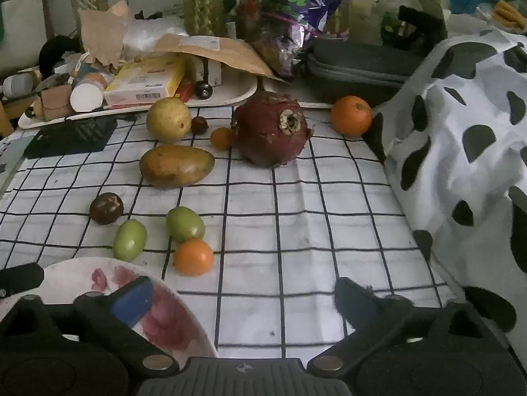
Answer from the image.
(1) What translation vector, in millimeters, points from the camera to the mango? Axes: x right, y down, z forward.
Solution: (-63, -39, 262)
